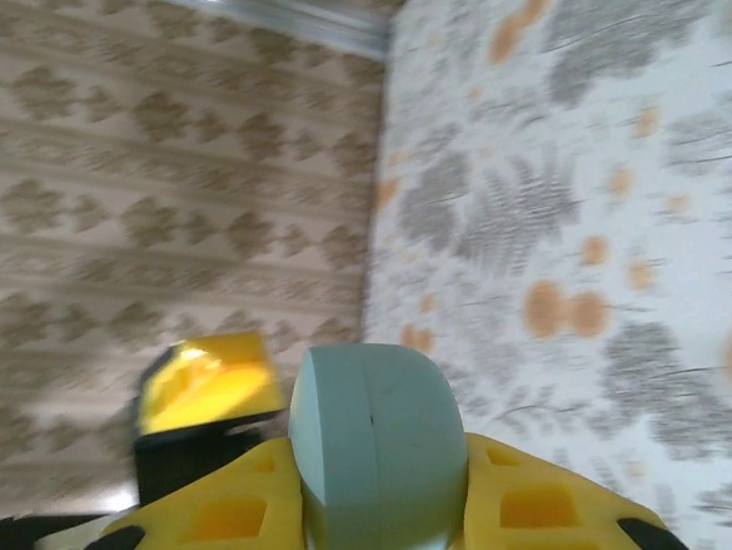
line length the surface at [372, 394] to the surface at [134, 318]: 65.5 cm
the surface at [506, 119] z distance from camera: 40.4 cm
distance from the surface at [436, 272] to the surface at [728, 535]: 31.8 cm
